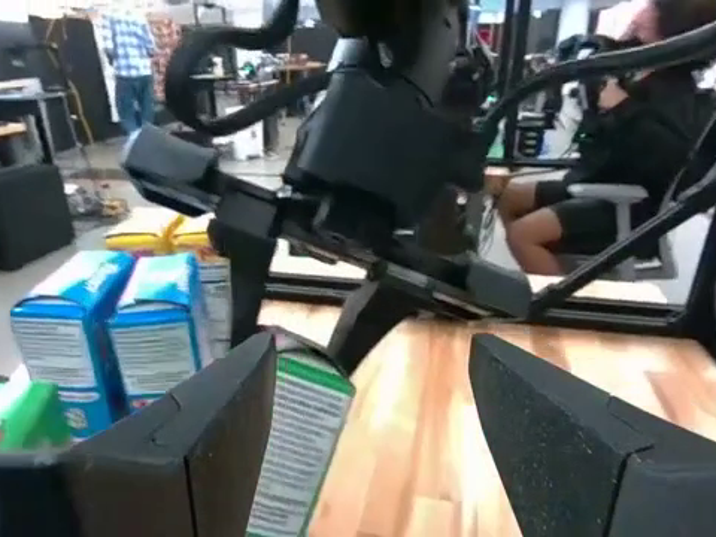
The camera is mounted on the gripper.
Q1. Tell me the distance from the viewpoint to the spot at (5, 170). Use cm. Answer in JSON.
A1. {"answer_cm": 311.1}

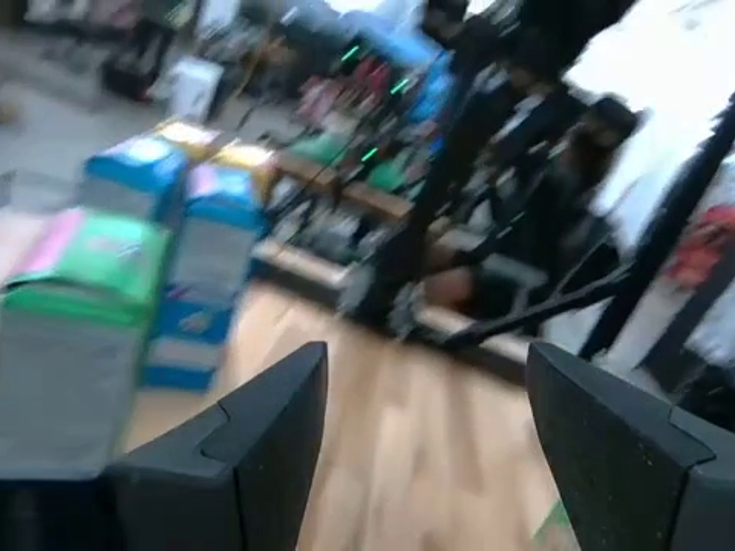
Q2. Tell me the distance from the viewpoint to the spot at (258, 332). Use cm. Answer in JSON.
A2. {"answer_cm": 69.2}

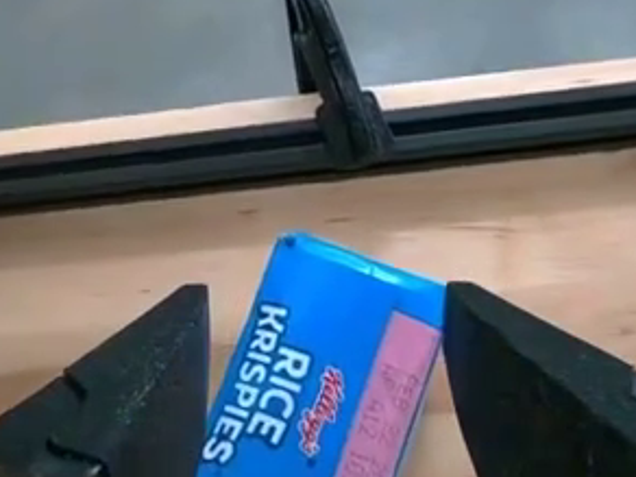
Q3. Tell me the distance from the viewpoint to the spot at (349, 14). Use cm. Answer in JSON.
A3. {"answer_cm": 138.3}

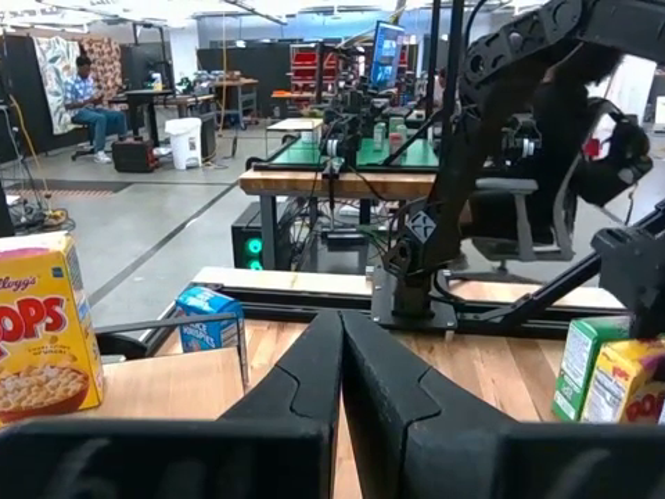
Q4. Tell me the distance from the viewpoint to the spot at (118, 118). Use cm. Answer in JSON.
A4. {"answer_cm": 544.7}

